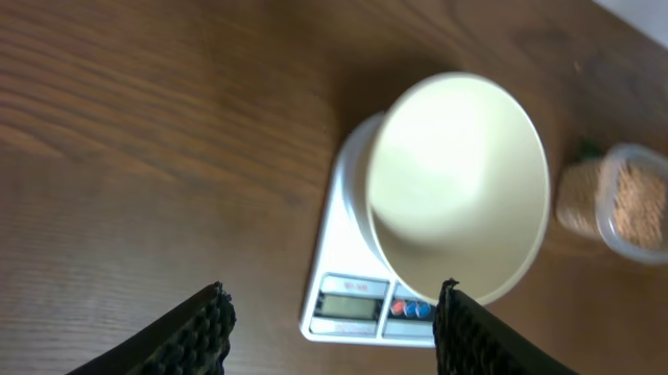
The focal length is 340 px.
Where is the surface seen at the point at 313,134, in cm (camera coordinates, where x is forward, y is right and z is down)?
(30.7, -2.1, -4.8)

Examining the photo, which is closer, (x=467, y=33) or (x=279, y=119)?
(x=279, y=119)

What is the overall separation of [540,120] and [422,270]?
0.900 feet

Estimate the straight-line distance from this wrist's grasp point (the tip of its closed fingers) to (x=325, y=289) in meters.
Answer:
0.203

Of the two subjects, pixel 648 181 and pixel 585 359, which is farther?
pixel 585 359

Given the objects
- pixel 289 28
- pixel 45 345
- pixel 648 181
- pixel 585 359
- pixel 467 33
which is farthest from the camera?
pixel 585 359

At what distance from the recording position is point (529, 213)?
0.927ft

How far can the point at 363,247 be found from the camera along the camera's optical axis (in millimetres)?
302

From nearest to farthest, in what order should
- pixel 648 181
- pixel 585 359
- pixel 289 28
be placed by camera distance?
pixel 289 28, pixel 648 181, pixel 585 359

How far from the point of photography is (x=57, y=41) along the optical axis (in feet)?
0.774

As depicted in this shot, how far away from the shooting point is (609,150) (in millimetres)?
472

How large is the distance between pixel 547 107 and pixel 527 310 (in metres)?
0.254

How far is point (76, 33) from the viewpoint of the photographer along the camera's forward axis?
240 mm

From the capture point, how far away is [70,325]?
239mm

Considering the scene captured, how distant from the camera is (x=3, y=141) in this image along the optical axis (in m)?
0.225

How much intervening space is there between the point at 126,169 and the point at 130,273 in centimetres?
7.8

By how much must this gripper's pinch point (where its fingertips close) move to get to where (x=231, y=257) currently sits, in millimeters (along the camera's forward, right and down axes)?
(185, -86, 24)

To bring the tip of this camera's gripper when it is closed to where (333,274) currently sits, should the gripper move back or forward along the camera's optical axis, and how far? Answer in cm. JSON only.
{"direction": "forward", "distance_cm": 19.7}

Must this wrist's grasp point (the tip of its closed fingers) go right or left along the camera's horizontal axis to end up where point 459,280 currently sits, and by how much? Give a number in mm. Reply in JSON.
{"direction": "right", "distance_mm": 100}

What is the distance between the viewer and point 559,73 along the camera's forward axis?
0.433 metres

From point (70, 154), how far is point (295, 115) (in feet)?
0.559

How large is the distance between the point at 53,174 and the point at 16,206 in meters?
0.030

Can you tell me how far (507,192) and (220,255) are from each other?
0.828 feet

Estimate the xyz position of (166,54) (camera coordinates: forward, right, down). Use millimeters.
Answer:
(262, -132, -104)

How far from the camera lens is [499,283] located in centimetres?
26.0

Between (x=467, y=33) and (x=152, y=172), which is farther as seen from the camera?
(x=467, y=33)

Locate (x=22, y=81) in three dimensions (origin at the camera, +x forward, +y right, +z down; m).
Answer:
(0.228, -0.214, -0.072)
